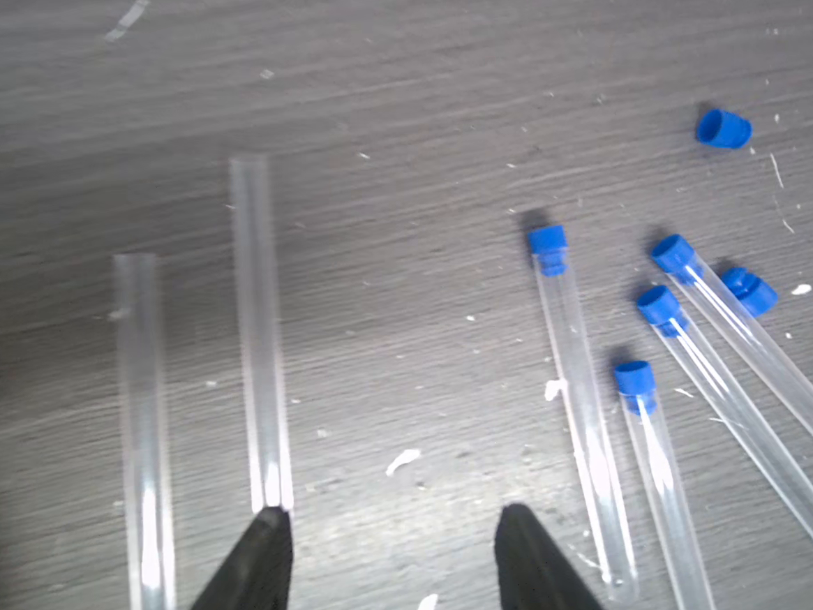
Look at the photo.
### In the gripper's own coordinates, how far up or down is the blue stopper at <546, 241> from its approach axis? I need it in m. Answer in a sentence.
Measured in the wrist cam image, the blue stopper at <546, 241>'s vertical distance from the end effector's aim line is 0.008 metres up.

### tcp to the blue stopper at <546, 241> along the approach axis, how far
I need it in m. Answer in a sentence.
For the fingertips to be even with the blue stopper at <546, 241>, the arm must advance 0.123 metres.

### Does the blue stopper at <546, 241> lie on the left-hand or right-hand side of the gripper? Answer in a sentence.
To grasp the blue stopper at <546, 241>, the jaws have to slide right.

